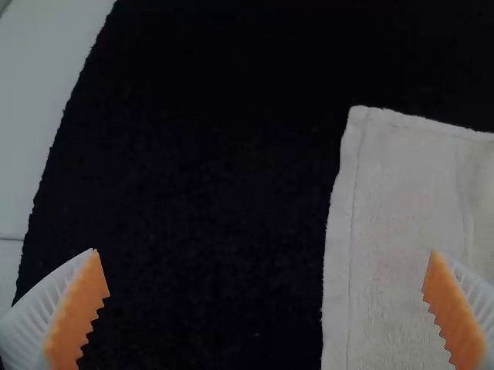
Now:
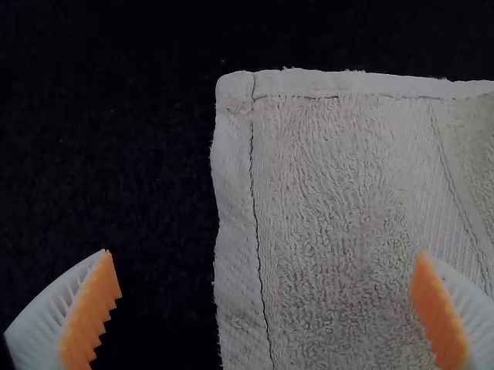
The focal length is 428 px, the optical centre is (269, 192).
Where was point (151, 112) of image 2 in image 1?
[314, 116]
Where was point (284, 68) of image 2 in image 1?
[383, 108]
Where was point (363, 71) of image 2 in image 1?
[424, 117]
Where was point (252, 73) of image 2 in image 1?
[368, 108]
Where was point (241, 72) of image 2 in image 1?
[362, 106]
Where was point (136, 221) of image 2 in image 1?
[299, 163]
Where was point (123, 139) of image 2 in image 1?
[298, 125]
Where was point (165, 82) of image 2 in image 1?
[322, 103]
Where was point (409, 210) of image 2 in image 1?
[433, 188]
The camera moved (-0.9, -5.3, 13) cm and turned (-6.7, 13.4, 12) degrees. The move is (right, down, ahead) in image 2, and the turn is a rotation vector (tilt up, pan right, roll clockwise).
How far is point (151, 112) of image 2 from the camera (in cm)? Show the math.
Match in image 1: (314, 116)
Lens distortion: too large to triangulate
Estimated depth: about 13.5 cm
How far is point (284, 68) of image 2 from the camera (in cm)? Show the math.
Match in image 1: (383, 108)
Lens distortion: too large to triangulate
Estimated depth: about 14.7 cm
